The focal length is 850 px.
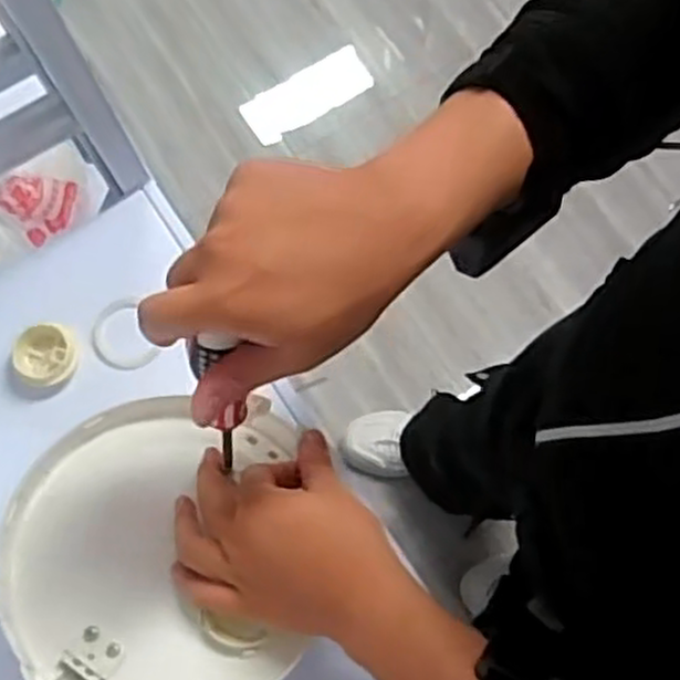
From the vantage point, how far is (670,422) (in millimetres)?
346

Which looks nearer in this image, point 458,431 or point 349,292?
point 349,292

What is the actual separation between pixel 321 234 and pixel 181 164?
1.583m

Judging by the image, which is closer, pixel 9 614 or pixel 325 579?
pixel 325 579

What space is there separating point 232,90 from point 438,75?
0.474m

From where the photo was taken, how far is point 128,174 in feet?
2.225

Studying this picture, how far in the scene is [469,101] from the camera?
41.1 cm

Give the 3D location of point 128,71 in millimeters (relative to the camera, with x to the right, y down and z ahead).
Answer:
(-452, -576, 1847)

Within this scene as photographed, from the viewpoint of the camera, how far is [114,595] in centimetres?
53.3

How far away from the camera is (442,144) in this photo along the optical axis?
0.402 metres

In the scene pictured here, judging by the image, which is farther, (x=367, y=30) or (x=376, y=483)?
(x=367, y=30)

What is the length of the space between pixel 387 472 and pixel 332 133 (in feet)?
2.460

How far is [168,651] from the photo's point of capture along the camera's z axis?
1.716 ft

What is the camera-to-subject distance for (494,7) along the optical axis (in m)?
1.864

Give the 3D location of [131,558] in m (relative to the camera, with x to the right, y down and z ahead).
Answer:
(-0.132, 0.139, 0.544)

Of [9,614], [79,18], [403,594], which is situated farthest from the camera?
[79,18]

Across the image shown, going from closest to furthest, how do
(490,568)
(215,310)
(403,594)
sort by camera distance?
1. (215,310)
2. (403,594)
3. (490,568)

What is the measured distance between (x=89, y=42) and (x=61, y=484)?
58.30 inches

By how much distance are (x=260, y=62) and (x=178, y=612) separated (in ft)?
5.419

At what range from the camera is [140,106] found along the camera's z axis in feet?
6.079

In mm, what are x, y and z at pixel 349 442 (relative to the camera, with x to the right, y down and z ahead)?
(18, 183, 1515)

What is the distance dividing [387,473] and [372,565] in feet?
3.585

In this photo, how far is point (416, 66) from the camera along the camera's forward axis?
6.112 ft
